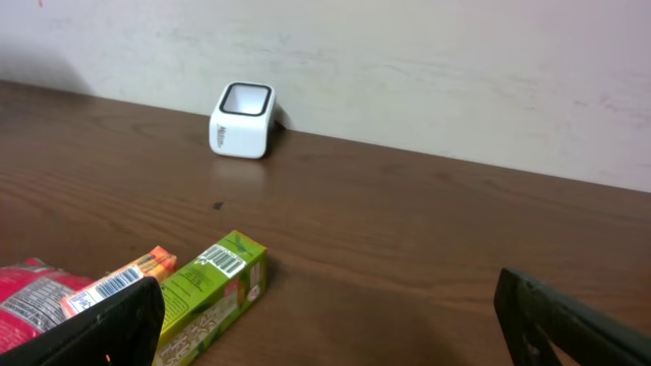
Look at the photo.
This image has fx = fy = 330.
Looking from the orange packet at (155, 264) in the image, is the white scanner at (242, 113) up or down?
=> up
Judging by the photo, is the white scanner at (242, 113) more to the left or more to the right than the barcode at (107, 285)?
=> right
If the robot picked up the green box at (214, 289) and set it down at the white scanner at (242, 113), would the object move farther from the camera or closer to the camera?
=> farther
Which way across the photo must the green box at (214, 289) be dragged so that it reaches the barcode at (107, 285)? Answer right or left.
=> left
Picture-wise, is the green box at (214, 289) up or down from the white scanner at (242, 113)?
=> down
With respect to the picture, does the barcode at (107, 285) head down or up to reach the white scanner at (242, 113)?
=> up
